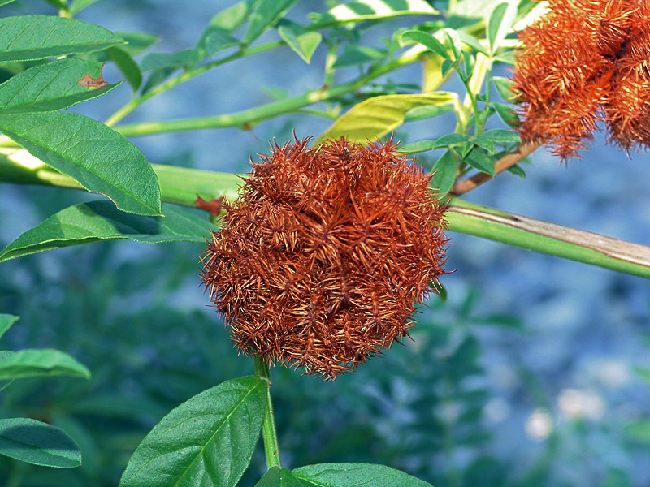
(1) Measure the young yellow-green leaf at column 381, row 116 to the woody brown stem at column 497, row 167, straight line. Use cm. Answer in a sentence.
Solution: The 3D distance between the young yellow-green leaf at column 381, row 116 and the woody brown stem at column 497, row 167 comes to 1.9cm.
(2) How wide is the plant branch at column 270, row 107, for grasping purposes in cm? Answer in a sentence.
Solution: From the image, the width of the plant branch at column 270, row 107 is estimated at 0.2cm.
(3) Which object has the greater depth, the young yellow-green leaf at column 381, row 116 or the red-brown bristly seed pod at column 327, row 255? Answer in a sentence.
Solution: Between the young yellow-green leaf at column 381, row 116 and the red-brown bristly seed pod at column 327, row 255, the more distant from the lens is the young yellow-green leaf.
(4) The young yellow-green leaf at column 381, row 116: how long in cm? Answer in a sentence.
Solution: The overall length of the young yellow-green leaf at column 381, row 116 works out to 2.2cm.
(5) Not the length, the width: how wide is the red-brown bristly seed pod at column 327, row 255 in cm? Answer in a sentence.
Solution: The red-brown bristly seed pod at column 327, row 255 measures 3.2cm across.
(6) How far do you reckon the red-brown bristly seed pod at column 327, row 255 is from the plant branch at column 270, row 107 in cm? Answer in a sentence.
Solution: The Euclidean distance from the red-brown bristly seed pod at column 327, row 255 to the plant branch at column 270, row 107 measures 5.8cm.
